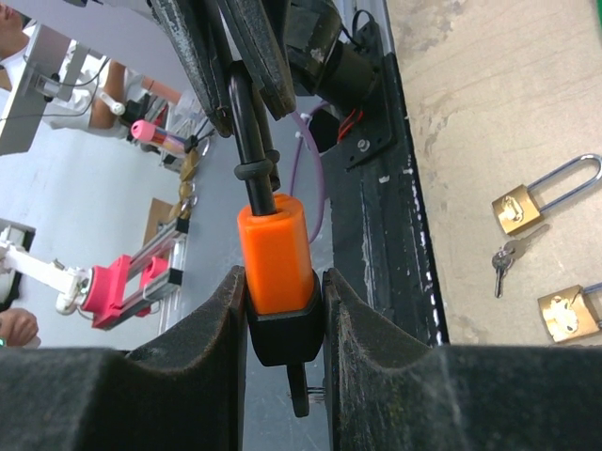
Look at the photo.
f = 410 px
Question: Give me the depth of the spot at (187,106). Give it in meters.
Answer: 0.940 m.

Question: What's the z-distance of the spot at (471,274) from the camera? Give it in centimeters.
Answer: 32.1 cm.

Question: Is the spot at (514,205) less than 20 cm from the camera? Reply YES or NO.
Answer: NO.

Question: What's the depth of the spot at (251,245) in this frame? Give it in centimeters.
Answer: 11.4 cm.

